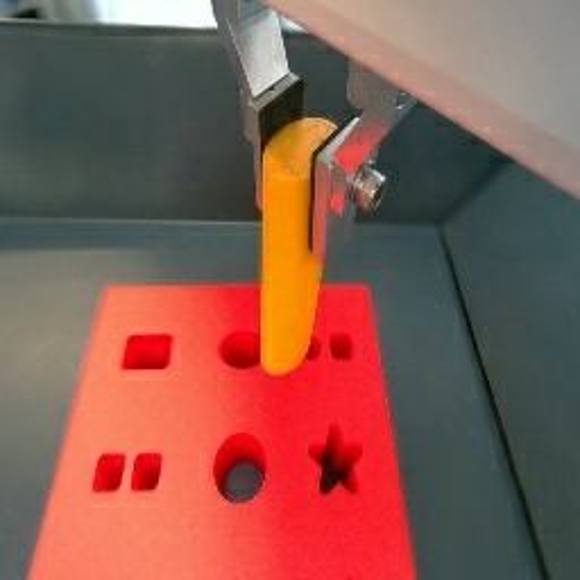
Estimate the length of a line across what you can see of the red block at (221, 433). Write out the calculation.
Actual span: about 22.6 cm
Opposite edges: (66, 433), (390, 433)
Span in the image = 390 - 66 = 324 px
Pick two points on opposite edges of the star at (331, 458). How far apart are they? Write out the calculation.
Actual span: about 3.3 cm
Opposite edges: (313, 458), (359, 458)
Span in the image = 359 - 313 = 46 px
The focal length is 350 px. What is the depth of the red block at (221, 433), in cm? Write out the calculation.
Depth = focal length * actual span / span in the image = 350 * 22.6 / 324 = 24.4 cm
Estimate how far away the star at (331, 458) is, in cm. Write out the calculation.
Depth = focal length * actual span / span in the image = 350 * 3.3 / 46 = 25.1 cm
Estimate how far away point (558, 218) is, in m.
0.317
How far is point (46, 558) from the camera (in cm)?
20.7
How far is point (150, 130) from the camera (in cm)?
35.6
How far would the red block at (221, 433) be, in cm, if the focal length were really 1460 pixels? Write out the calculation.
Depth = focal length * actual span / span in the image = 1460 * 22.6 / 324 = 101.8 cm
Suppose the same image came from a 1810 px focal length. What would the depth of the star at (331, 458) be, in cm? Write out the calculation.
Depth = focal length * actual span / span in the image = 1810 * 3.3 / 46 = 129.8 cm
